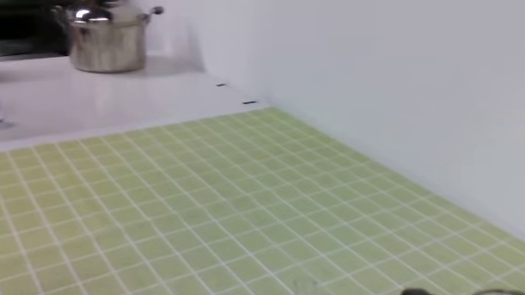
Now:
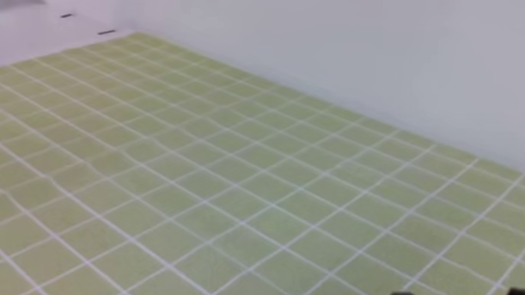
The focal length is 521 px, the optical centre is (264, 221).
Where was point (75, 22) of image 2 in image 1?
[226, 92]
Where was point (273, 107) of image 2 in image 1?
[363, 178]
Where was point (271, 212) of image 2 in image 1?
[345, 252]
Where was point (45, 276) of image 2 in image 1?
[200, 267]
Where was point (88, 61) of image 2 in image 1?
[234, 126]
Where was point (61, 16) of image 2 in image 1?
[217, 85]
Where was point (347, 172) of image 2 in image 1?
[406, 233]
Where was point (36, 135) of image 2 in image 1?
[197, 178]
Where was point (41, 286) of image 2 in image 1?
[197, 272]
